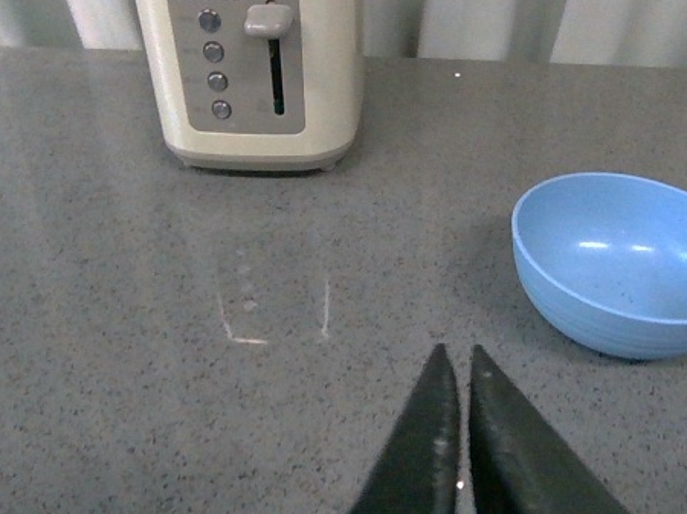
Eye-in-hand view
- From where this photo was taken, how far away is the point at (496, 170) (cm)?
= 49.2
- Report the point-to-point distance between the point at (409, 379) and the point at (496, 170). I need it in cm.
= 23.8
- Which one's nearer, the point at (409, 379) or the point at (214, 228)?
= point at (409, 379)
- Which is at a greater distance from the camera, the point at (556, 404) or the point at (78, 37)?
= point at (78, 37)
